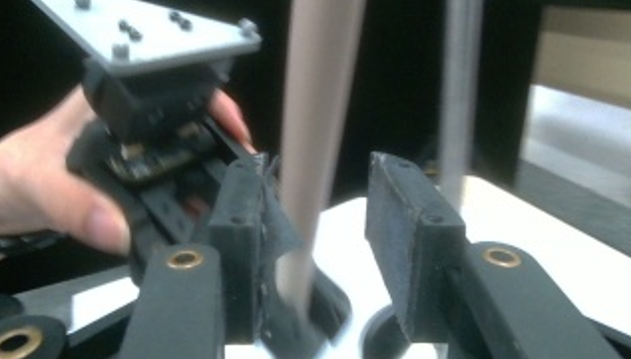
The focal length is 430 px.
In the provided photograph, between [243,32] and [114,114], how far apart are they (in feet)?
0.22

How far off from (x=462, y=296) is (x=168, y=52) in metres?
0.14

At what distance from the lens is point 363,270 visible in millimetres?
491

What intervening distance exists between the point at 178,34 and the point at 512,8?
1.31 metres

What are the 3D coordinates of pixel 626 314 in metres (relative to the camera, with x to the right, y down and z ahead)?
(0.292, 0.126, 0.438)

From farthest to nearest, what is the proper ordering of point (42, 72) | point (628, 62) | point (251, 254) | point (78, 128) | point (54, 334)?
point (628, 62) > point (42, 72) > point (78, 128) > point (251, 254) > point (54, 334)

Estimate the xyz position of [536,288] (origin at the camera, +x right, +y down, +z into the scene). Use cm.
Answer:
(3.3, 1.6, 6.7)

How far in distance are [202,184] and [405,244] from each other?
13.9 centimetres

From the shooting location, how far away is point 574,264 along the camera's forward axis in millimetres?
514

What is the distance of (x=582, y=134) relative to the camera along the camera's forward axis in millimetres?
2213

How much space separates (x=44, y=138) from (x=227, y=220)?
0.15 metres

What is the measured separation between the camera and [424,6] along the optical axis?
121.9 centimetres

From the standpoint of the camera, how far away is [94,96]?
168mm

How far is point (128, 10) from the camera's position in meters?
0.17

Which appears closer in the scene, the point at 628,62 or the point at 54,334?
the point at 54,334

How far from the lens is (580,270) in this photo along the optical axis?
0.51 metres

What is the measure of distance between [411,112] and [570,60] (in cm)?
87.2

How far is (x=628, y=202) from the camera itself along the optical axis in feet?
5.62

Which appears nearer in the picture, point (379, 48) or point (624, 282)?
point (624, 282)

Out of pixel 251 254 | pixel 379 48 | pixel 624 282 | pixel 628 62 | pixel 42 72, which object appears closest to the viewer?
pixel 251 254

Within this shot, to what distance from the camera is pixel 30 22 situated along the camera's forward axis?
919 mm

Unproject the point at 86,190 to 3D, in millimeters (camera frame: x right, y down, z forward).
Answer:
(-91, 4, 165)

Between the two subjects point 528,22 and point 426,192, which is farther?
point 528,22
